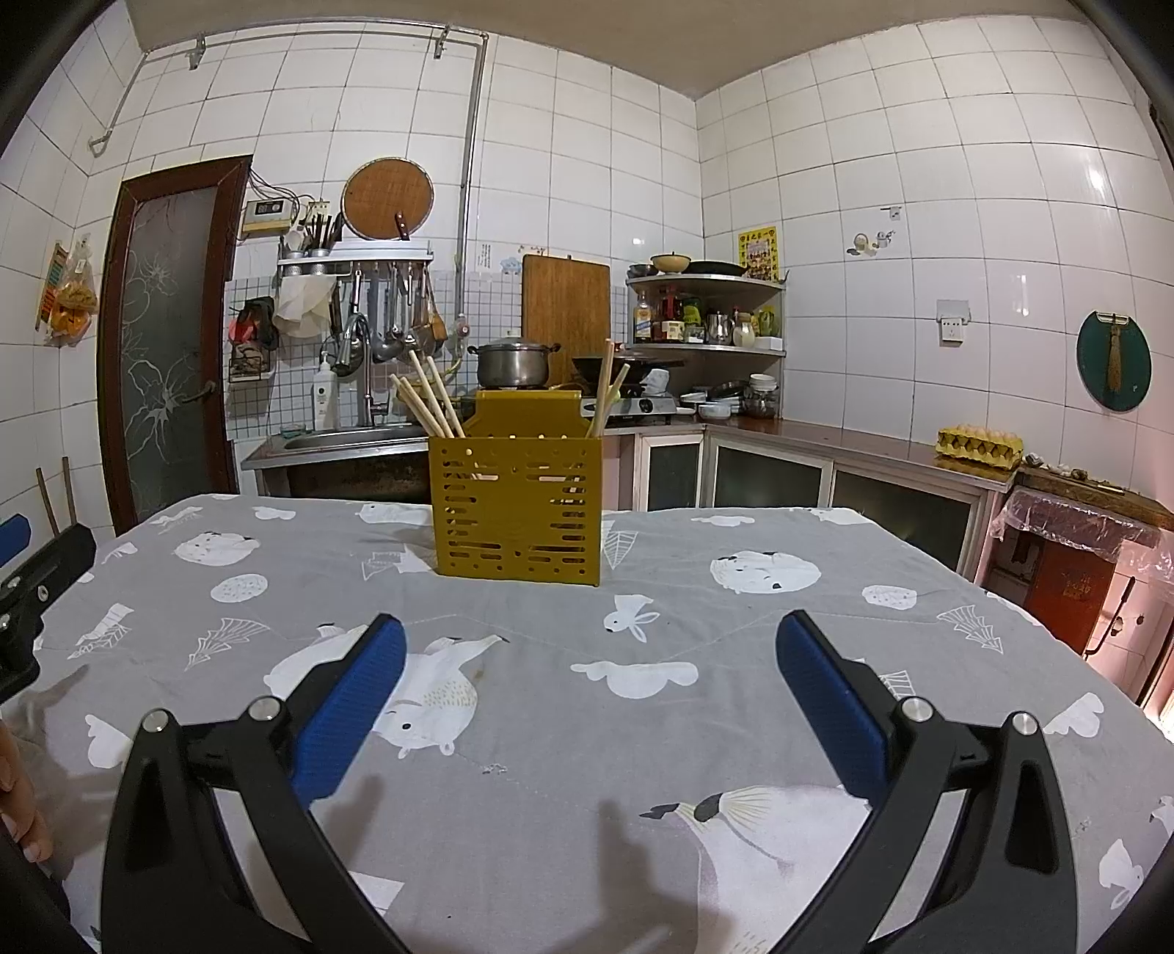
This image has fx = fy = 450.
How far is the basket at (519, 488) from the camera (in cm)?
40.0
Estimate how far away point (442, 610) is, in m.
0.34
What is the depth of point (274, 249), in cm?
121.1
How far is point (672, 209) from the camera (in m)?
2.08
